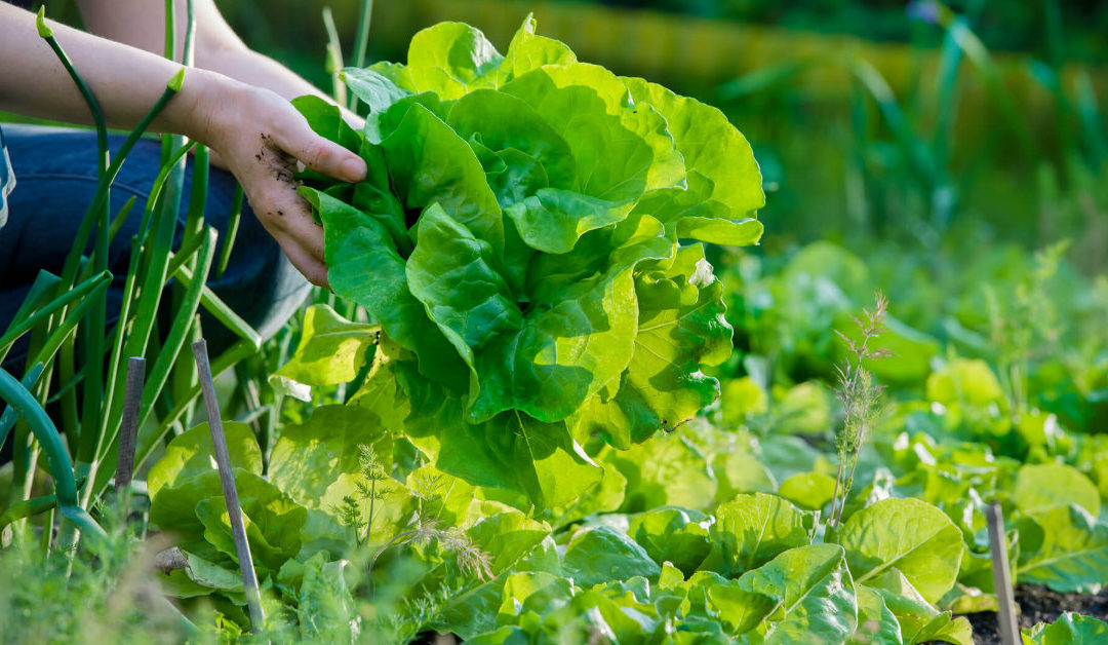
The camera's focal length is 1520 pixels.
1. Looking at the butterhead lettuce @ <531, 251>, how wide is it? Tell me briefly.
The butterhead lettuce @ <531, 251>: about 28.5 cm.
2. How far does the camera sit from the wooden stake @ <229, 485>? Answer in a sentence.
That's 95.9 cm.
